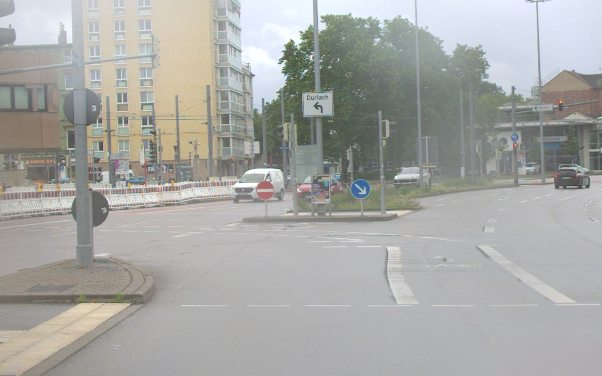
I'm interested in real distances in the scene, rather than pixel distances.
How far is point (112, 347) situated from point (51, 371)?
5.00 feet

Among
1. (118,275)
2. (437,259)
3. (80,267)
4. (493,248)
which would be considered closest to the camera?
(118,275)

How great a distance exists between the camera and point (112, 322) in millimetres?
13345

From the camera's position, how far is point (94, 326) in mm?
12905

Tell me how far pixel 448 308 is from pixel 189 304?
301 centimetres

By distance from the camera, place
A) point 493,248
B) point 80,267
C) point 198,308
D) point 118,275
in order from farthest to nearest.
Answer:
point 493,248 → point 80,267 → point 118,275 → point 198,308

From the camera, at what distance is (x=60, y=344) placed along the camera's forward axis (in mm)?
11585

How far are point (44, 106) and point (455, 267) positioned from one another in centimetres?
4641

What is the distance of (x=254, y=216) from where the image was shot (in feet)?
131

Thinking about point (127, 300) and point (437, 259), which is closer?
point (127, 300)

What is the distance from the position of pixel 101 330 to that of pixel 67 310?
75.0 inches

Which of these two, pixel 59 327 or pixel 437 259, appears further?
pixel 437 259

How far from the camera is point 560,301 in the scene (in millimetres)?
15265

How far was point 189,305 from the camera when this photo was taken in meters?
15.3

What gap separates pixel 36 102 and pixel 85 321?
172 ft

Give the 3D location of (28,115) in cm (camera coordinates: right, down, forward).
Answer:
(-1326, -352, 6362)

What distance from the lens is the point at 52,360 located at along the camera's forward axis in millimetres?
10691

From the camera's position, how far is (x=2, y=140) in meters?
62.8

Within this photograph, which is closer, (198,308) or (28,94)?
(198,308)

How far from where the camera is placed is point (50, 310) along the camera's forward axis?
14534 mm

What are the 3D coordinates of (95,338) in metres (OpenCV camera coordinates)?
(-1.88, 1.37, 11.97)

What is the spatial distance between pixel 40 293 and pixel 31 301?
211mm

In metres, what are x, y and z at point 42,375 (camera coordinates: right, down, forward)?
(-1.95, 1.41, 9.84)
